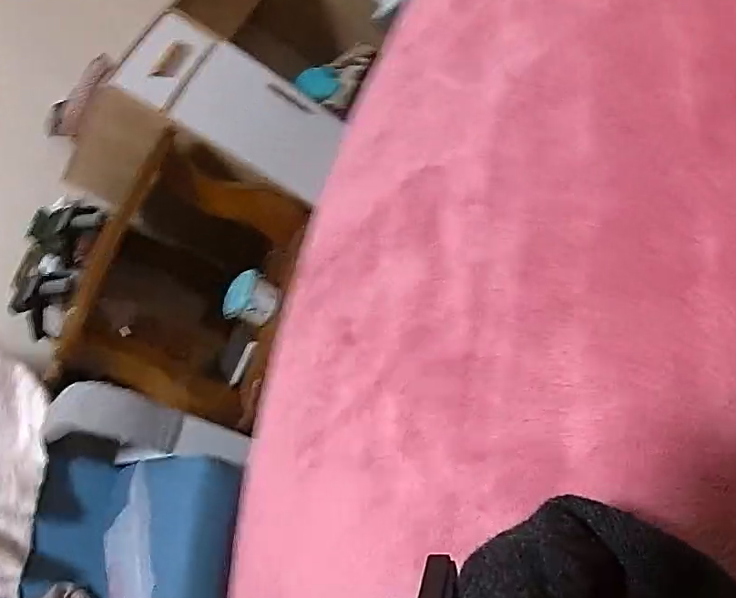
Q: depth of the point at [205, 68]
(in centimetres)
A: 124.6 centimetres
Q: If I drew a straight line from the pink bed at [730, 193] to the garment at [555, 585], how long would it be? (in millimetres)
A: 104 millimetres
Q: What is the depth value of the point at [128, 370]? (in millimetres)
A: 957 millimetres
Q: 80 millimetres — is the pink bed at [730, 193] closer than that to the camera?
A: nope
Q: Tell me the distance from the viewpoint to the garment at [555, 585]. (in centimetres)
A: 9.2 centimetres
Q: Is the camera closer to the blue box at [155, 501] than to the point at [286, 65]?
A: yep
